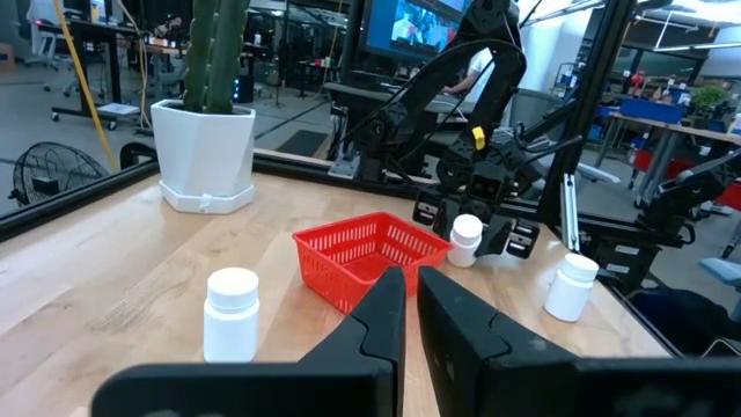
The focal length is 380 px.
Input: The round cap near column 233, row 282 is the target. Does the red basket near column 351, row 248 need to go farther from the camera or closer to it to reach it? Answer with one word.
Output: Closer
Input: From the camera's view, to reach the round cap near column 233, row 282, which way must the red basket near column 351, row 248 travel horizontally?
Output: Left
